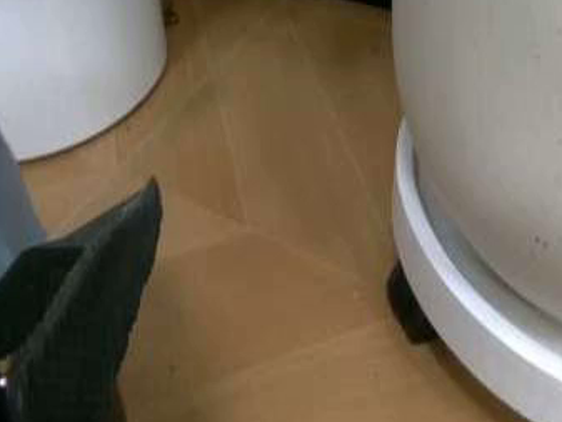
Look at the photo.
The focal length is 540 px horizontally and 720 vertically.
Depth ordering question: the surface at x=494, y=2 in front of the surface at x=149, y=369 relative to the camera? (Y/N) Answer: Y
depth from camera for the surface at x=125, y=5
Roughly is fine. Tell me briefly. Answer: Approximately 73 cm.
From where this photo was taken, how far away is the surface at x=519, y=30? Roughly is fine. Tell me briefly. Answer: 27 cm.
